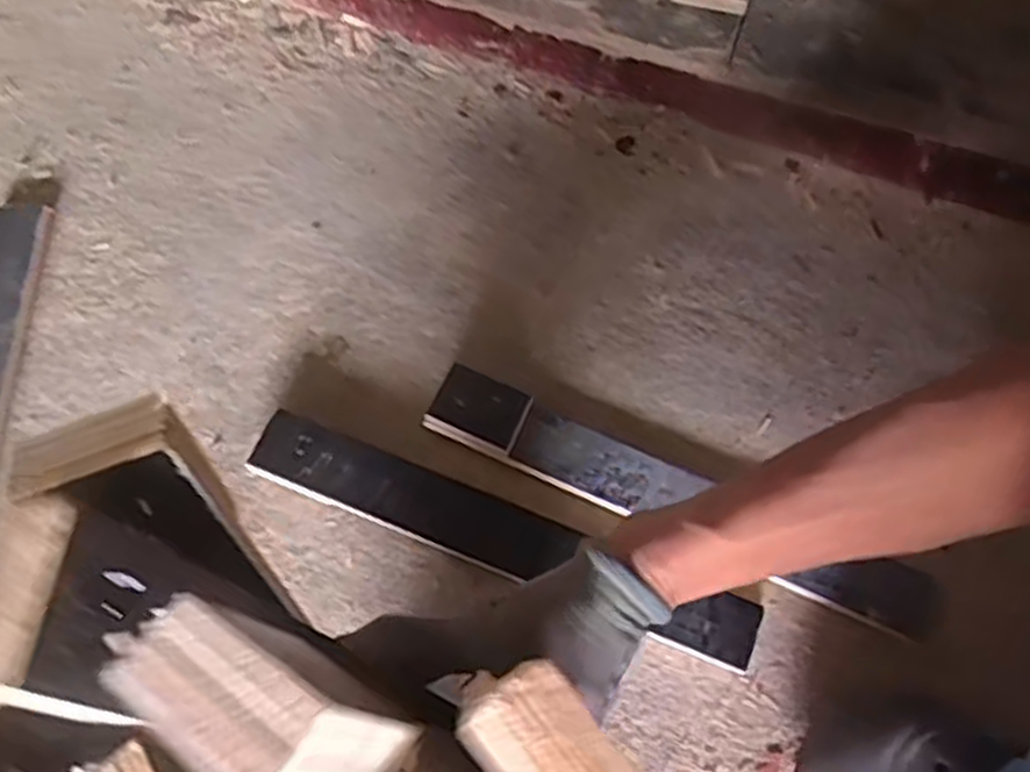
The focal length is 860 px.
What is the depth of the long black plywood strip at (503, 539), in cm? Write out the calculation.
Edges: (258, 438), (756, 644)
Physical size ~ 38.3 cm
Size in the image = sqrt((756 - 258)**2 + (644 - 438)**2) = 539 px
Distance = focal length * physical size / size in the image = 860 * 38.3 / 539 = 61.1 cm
